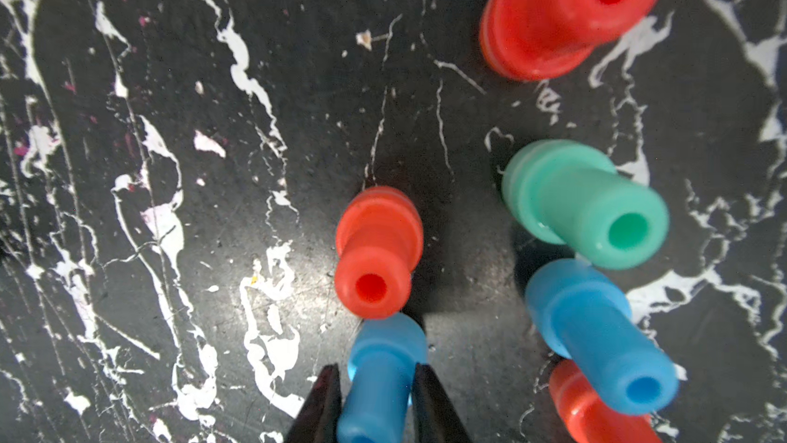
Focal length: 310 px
(1) If the camera were centred on the blue stamp at pixel (371, 409) and should pan to centre the green stamp at pixel (584, 205), which pan direction would be an error, right or left?
Solution: left
(2) If the screen darkens row by row starting at the top, which of the blue stamp at pixel (371, 409) or the red stamp at pixel (376, 253) goes dark first?
Solution: the red stamp
(3) Sweeping your eyes across this photo in one direction, from which side, left or right, should you start so that the green stamp at pixel (584, 205) is seen before the blue stamp at pixel (371, 409)?
Solution: right
